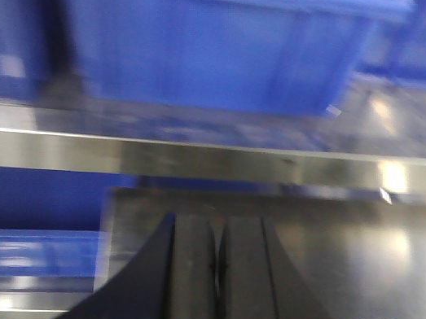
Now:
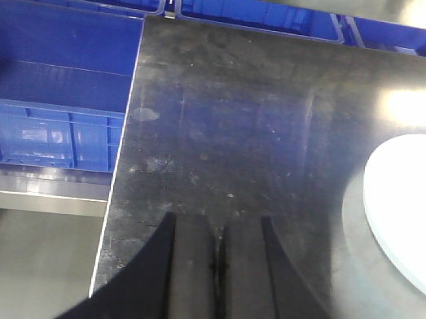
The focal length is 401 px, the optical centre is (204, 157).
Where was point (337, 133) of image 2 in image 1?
hidden
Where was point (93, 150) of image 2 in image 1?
[69, 260]
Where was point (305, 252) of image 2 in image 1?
out of view
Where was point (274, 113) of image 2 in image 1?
hidden
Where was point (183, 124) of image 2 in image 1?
out of view
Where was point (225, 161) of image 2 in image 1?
out of view
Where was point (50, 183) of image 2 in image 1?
[28, 295]
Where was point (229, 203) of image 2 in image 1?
out of view
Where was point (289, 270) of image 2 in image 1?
on the gripper
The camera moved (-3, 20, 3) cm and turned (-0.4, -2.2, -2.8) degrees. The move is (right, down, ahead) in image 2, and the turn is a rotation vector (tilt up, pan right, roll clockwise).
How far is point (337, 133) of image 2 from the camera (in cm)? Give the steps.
Same point in image 1: hidden, so can't triangulate
Depth by eye ≈ 40.4 cm
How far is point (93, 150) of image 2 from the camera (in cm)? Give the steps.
Same point in image 1: (69, 260)
Lens distortion: small
Without the rotation = (69, 260) rotated by (0.4, 2.2, 2.8) degrees = (81, 250)
Disparity in y = 250 − 150 = 100 px
Pixels from centre = 250 − 157 = 93 px
Depth = (focal length × move down − pixels from centre × move ahead) ÷ disparity = (401 × 20 − 93 × 3) ÷ 100 = (8020 − 279) ÷ 100 = 7741 ÷ 100 = 77.4 cm
